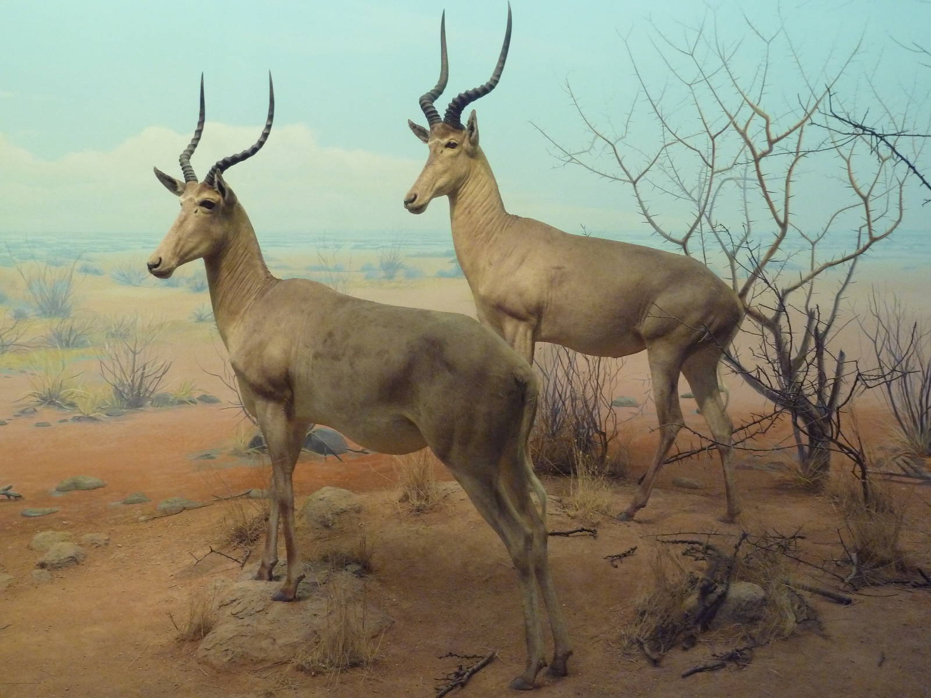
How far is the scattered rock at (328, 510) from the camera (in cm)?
445.0
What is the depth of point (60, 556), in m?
3.958
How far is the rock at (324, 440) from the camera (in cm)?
535.0
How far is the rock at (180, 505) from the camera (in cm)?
455.0
